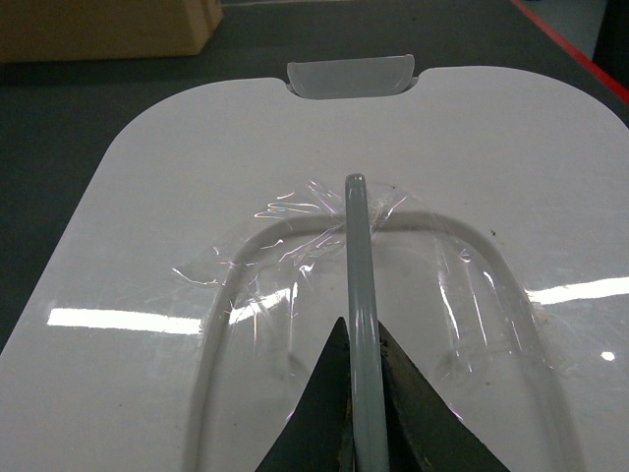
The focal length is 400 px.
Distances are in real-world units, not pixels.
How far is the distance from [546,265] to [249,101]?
0.151 metres

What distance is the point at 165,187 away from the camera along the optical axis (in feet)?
0.537

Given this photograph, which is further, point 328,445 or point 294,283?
point 294,283

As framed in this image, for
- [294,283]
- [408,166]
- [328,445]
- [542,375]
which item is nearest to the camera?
[328,445]

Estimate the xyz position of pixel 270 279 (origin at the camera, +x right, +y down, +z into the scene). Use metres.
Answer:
(-0.017, 0.012, 0.133)

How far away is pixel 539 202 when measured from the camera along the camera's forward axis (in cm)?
14.4

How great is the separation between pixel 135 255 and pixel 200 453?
74mm

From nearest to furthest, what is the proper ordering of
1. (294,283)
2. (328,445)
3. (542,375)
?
(328,445), (542,375), (294,283)

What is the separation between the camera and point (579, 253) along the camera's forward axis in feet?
0.422

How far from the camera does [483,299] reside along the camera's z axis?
12.3 centimetres

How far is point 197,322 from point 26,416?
51mm

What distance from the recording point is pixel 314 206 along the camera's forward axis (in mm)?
149

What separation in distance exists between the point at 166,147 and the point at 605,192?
0.593ft

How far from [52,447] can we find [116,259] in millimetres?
61

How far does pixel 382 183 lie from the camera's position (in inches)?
6.04

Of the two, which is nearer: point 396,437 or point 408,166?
point 396,437

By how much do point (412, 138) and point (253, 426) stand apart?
5.02 inches

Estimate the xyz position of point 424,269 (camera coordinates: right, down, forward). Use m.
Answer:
(0.033, 0.008, 0.130)

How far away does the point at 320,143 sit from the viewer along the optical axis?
0.564 ft

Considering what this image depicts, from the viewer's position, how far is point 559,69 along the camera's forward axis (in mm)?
782

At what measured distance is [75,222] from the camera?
0.154 m

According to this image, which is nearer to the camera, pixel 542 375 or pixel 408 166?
pixel 542 375

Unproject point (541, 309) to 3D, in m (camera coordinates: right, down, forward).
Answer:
(0.065, 0.019, 0.117)
